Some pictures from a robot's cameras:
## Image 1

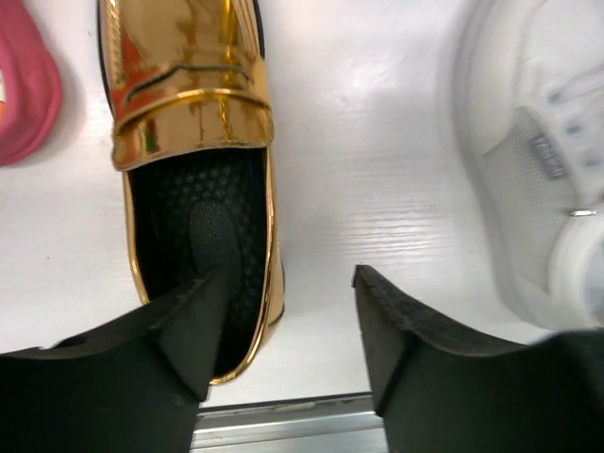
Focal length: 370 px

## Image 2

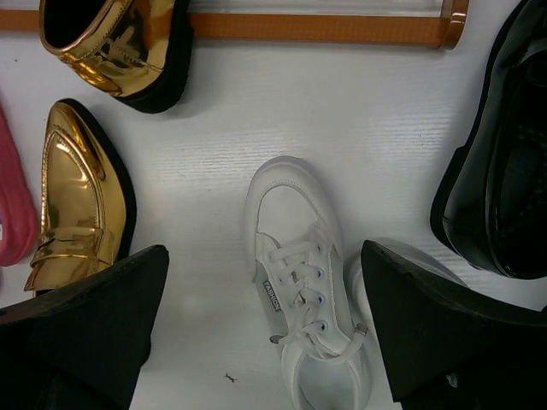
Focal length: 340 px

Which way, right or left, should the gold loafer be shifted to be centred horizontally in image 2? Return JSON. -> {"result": "right"}
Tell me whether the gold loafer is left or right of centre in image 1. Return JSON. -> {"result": "left"}
